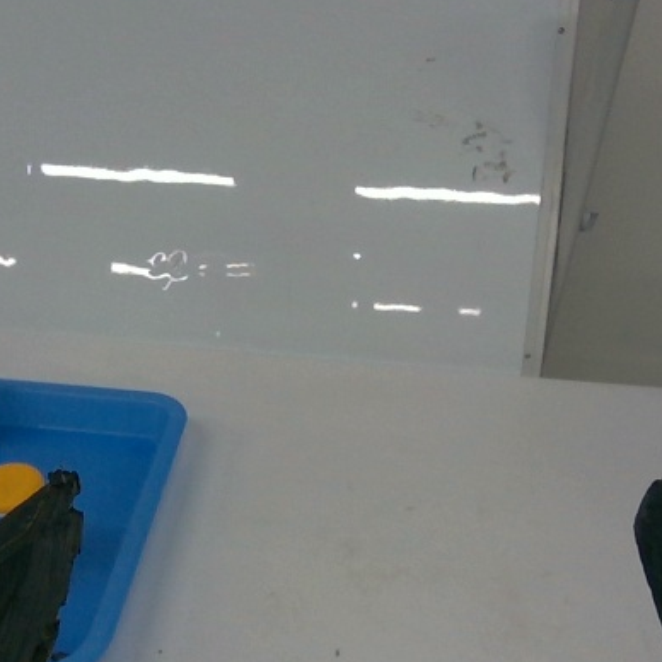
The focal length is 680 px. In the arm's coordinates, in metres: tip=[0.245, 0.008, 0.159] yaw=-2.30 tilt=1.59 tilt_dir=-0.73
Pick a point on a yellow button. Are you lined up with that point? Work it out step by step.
Yellow button: pixel (7, 487)
Spot straight below the gripper: below the picture
Offset right in the picture ≈ -0.169 m
Offset up in the picture ≈ 0.218 m
Picture right, in the arm's axes = (cos(yaw), sin(yaw)) = (cos(-2.30), sin(-2.30)) = (-0.666, -0.746)
Picture up, in the arm's axes = (-sin(yaw), cos(yaw)) = (0.746, -0.666)
Move = offset right × picture right + offset up × picture up = -0.169 × (-0.666, -0.746) + 0.218 × (0.746, -0.666) = (0.275, -0.019) m
Target = tip + move = (0.245, 0.008) + (0.275, -0.019) = (0.520, -0.011) m
Distance to move = √(0.275² + (-0.019)²) = 0.276 m
Lined up (within 0.02 m)? 0.276 ≥ 0.02, so no
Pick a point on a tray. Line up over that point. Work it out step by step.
Tray: pixel (145, 490)
Spot straight below the gripper: below the picture
Offset right in the picture ≈ -0.105 m
Offset up in the picture ≈ 0.272 m
Picture right, in the arm's axes = (cos(yaw), sin(yaw)) = (cos(-2.30), sin(-2.30)) = (-0.666, -0.746)
Picture up, in the arm's axes = (-sin(yaw), cos(yaw)) = (0.746, -0.666)
Move = offset right × picture right + offset up × picture up = -0.105 × (-0.666, -0.746) + 0.272 × (0.746, -0.666) = (0.273, -0.103) m
Target = tip + move = (0.245, 0.008) + (0.273, -0.103) = (0.518, -0.095) m
Distance to move = √(0.273² + (-0.103)²) = 0.292 m
Already lined up (within 0.02 m)? 0.292 ≥ 0.02, so no
